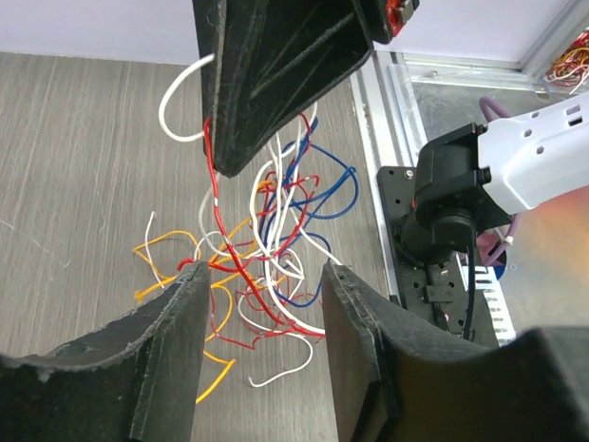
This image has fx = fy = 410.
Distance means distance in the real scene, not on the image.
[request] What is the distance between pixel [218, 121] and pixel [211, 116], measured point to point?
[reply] 4 mm
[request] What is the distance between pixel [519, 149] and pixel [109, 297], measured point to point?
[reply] 366 mm
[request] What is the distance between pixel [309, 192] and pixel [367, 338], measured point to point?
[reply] 394 mm
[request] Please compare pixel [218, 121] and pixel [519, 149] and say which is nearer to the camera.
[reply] pixel [218, 121]
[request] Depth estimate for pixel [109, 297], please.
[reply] 378 mm
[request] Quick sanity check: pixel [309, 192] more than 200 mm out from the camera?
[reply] yes
